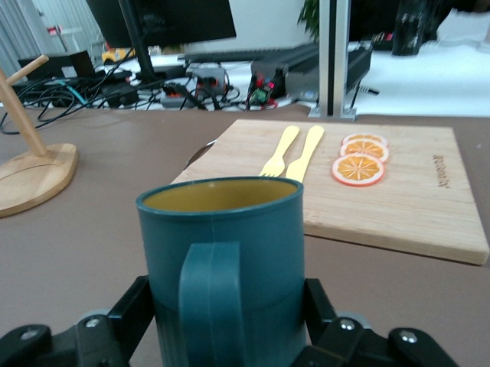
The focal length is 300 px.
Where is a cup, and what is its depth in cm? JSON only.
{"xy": [223, 240], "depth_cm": 11.2}
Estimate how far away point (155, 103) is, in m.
0.766
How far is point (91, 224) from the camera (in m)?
0.357
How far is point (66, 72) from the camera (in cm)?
92.2
